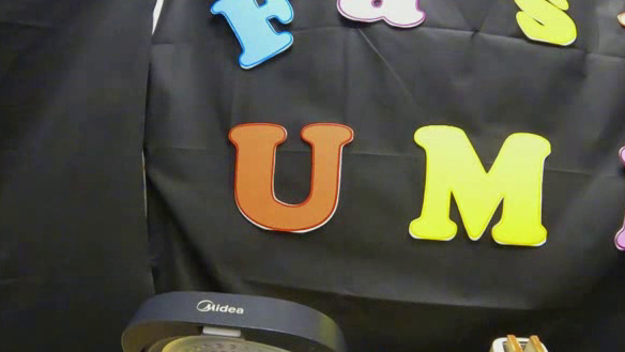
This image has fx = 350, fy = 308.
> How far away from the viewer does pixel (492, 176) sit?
about 76.1 cm
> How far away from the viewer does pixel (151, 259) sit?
about 93.4 cm
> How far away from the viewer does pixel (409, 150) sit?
about 80.7 cm
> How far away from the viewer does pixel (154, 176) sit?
about 93.6 cm
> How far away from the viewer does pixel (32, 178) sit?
about 62.3 cm
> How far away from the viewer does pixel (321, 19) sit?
about 88.4 cm
